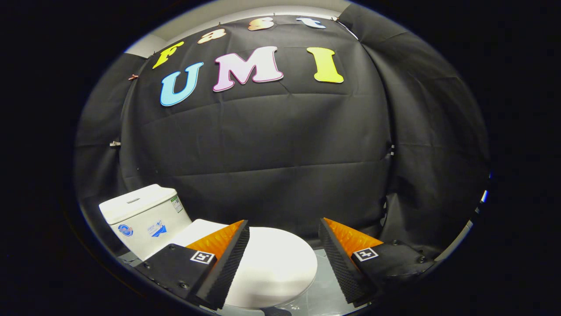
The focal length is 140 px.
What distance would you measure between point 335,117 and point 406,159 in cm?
45.8

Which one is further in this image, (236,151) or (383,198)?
(383,198)

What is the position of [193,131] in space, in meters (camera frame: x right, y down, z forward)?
(-0.461, -0.192, 0.612)

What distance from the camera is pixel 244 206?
2.232 feet

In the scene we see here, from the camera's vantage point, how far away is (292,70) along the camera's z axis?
0.576 meters

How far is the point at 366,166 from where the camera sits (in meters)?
0.667

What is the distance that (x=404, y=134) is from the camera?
0.529 meters

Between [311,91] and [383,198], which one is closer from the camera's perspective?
[311,91]

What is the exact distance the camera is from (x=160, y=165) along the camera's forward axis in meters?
0.618

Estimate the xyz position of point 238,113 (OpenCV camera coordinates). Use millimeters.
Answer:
(-214, -267, 611)

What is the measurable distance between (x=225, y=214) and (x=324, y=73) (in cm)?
99.7

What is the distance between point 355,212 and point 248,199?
0.611 metres

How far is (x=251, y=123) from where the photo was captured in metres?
0.621

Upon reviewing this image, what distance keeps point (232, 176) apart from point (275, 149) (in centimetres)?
25.2

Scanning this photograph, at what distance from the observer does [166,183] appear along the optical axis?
63.6 centimetres

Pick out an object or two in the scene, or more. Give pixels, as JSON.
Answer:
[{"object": "tank", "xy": [140, 215]}, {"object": "toilet lid", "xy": [276, 263]}, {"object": "pale floor", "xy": [326, 285]}]

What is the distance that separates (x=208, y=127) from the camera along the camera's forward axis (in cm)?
61.4
